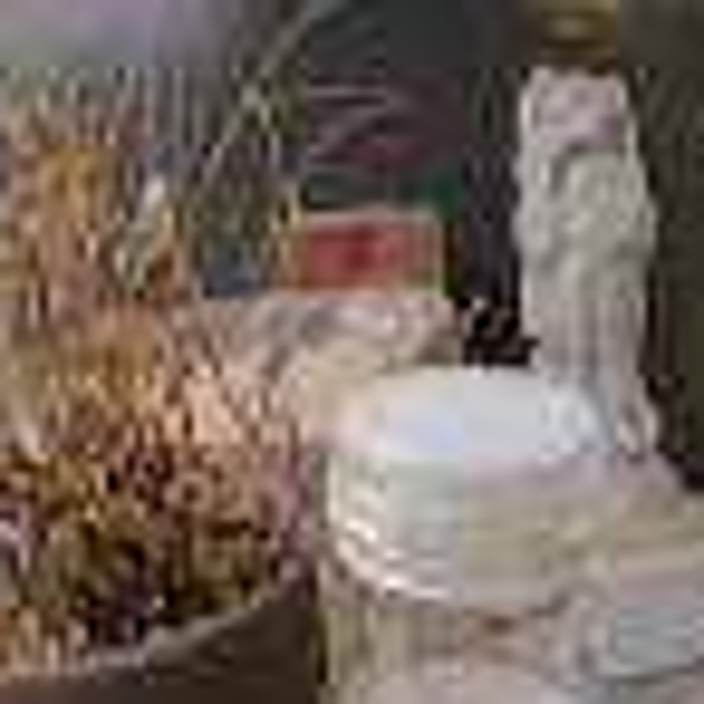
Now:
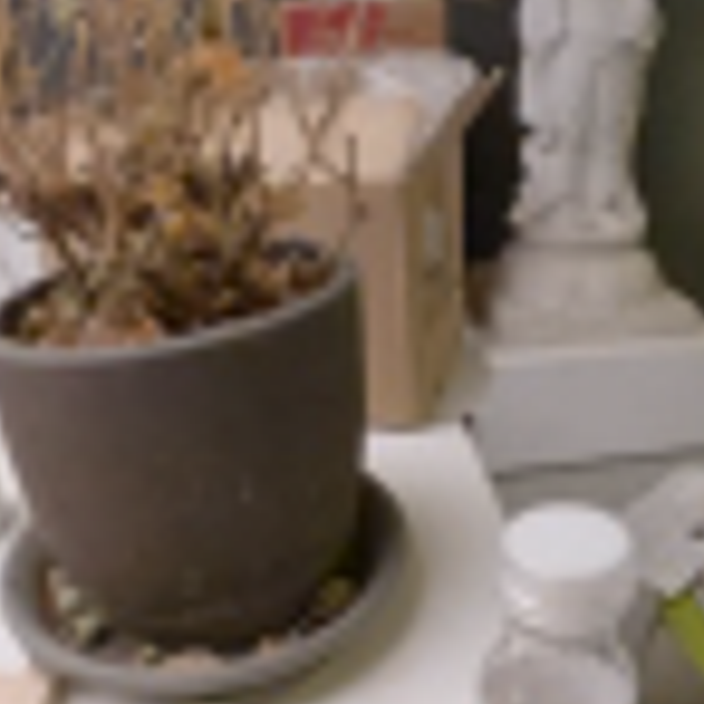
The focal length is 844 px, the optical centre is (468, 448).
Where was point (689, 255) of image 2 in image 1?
out of view
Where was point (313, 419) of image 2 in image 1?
out of view
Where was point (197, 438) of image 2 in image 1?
out of view
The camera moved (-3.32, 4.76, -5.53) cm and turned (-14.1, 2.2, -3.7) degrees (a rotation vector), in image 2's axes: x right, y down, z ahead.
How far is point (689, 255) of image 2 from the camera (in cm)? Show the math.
Match in image 1: out of view, so can't triangulate
Depth ≈ 302.7 cm
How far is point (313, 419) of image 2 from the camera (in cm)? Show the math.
Match in image 1: out of view, so can't triangulate
Depth ≈ 42.9 cm
